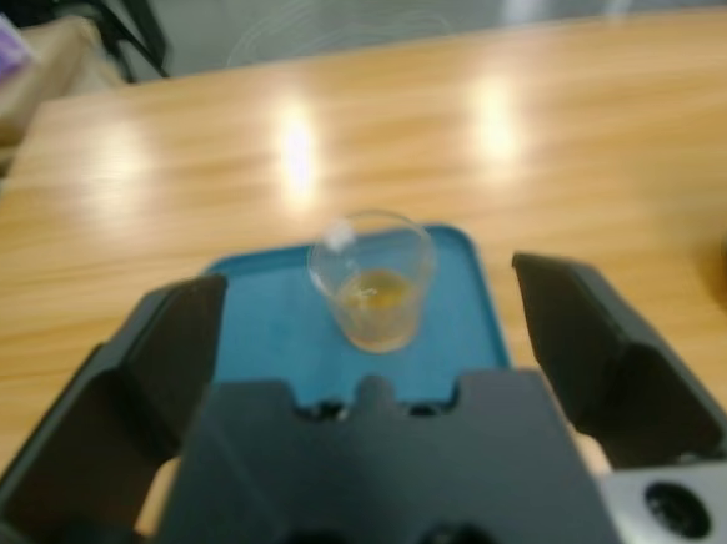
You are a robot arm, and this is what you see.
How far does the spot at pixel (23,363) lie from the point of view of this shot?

30.9 centimetres.

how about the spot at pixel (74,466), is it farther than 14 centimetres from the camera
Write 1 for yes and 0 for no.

0

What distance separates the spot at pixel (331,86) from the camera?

43.8 centimetres.

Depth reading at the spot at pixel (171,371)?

8.5 centimetres.

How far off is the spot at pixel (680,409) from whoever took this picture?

6.2 centimetres.

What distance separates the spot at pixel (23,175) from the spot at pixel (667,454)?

58.7 centimetres.

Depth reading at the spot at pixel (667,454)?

6.3 centimetres.

